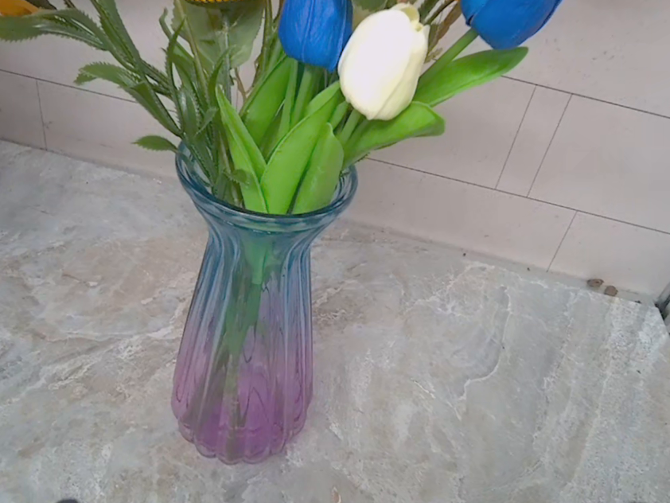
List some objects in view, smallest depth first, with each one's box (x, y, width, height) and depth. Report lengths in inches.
- white tulip: [338, 4, 90, 116]; 8.6 in
- dark glass vase: [172, 147, 184, 316]; 13.8 in

